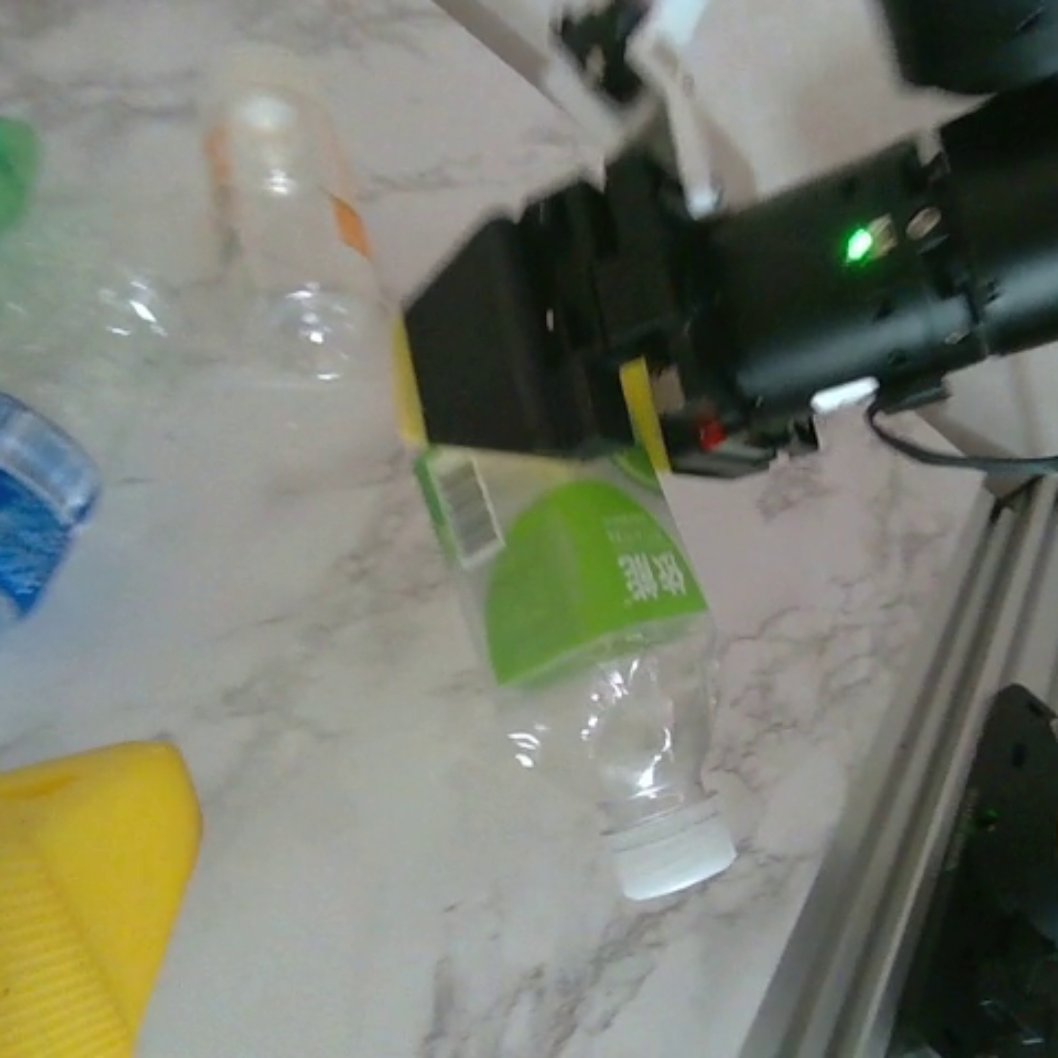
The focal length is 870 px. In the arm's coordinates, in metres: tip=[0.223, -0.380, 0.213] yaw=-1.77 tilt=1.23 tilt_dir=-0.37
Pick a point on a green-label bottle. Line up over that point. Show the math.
Green-label bottle: at (580, 640)
Spot straight below the gripper: (315, 1031)
Gap right in the picture: about 0.029 m
Gap up in the picture: about 0.075 m
Picture right, in the arm's axes = (cos(yaw), sin(yaw)) = (cos(-1.77), sin(-1.77)) = (-0.198, -0.980)
Picture up, in the arm's axes = (-sin(yaw), cos(yaw)) = (0.980, -0.198)
Move = gap right * picture right + gap up * picture up = 0.029 * (-0.198, -0.980) + 0.075 * (0.980, -0.198) = (0.068, -0.043) m
Target = tip + move = (0.223, -0.380) + (0.068, -0.043) = (0.291, -0.423) m
Length of the move = sqrt(0.068^2 + (-0.043)^2) = 0.080 m
Lined up already (within 0.02 m)? 0.080 >= 0.02, so no
